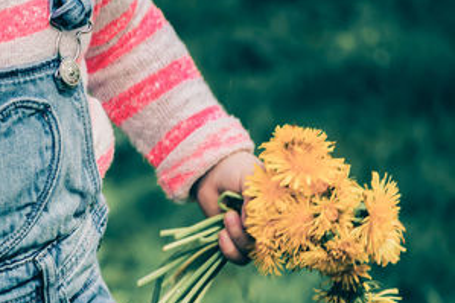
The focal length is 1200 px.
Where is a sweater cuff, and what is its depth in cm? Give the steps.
Location: (201, 157)
Edges: (160, 186), (242, 127)
Span in the image = √((242 - 160)² + (186 - 127)²) = 101 px
True span ≈ 7.1 cm
Depth = focal length · true span / span in the image = 1200 · 7.1 / 101 = 84.4 cm
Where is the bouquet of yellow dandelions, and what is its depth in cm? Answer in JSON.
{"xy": [286, 238], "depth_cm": 71.7}
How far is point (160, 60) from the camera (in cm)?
85.4
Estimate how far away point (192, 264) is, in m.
0.817
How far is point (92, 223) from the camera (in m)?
0.817
